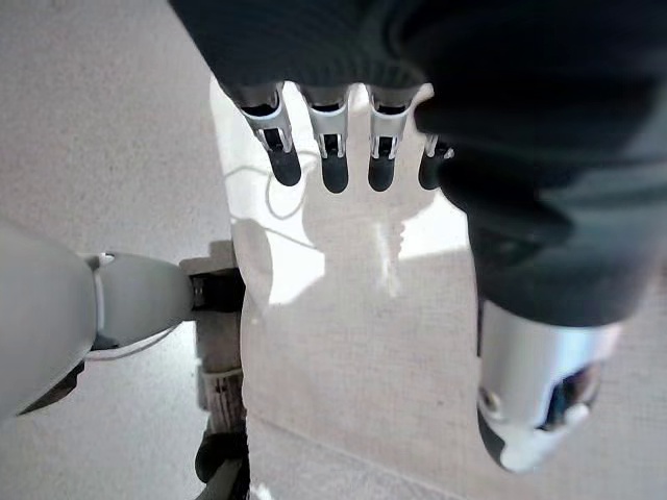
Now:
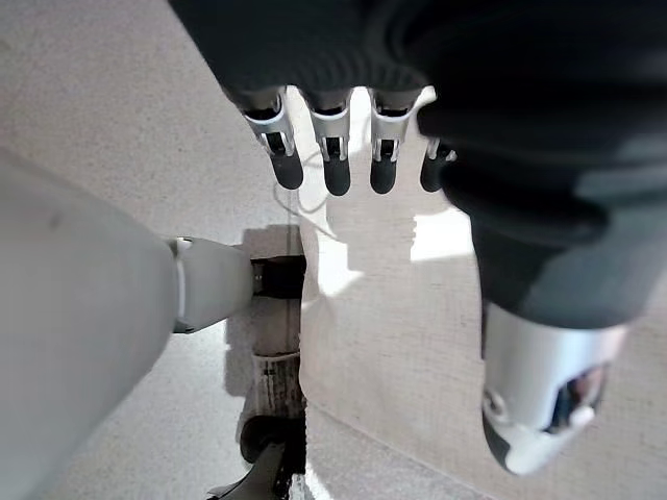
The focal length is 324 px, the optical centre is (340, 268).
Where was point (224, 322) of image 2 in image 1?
[169, 340]
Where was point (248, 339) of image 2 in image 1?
[197, 356]
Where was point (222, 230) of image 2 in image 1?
[161, 247]
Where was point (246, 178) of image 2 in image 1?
[183, 193]
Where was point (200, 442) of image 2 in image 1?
[153, 469]
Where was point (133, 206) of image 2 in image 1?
[64, 229]
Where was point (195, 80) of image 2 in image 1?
[123, 97]
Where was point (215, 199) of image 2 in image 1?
[151, 216]
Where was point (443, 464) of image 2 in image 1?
[368, 453]
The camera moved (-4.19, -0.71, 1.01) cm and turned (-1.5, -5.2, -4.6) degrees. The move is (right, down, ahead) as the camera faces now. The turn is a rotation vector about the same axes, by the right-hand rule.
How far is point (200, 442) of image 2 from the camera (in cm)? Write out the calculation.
Match in image 1: (153, 469)
Lens distortion: small
With the camera's turn undone = (153, 469) rotated by (1.5, 5.2, 4.6) degrees = (179, 435)
Shift in x = 179 - 200 = -21 px
Pixels from centre = 179 - 340 = -161 px
Depth = (focal length * move right - pixels from centre * move ahead) / shift = (324 * (-4.19) - (-161) * 1.01) / (-21) = (-1357.56 - (-162.61)) / (-21) = -1194.95 / (-21) = 56.9 cm
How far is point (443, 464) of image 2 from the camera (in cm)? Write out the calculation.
Match in image 1: (368, 453)
Lens distortion: small
With the camera's turn undone = (368, 453) rotated by (1.5, 5.2, 4.6) degrees = (383, 446)
Shift in x = 383 - 443 = -60 px
Pixels from centre = 383 - 340 = 43 px
Depth = (focal length * move right - pixels from centre * move ahead) / shift = (324 * (-4.19) - 43 * 1.01) / (-60) = (-1357.56 - 43.43) / (-60) = -1400.99 / (-60) = 23.3 cm
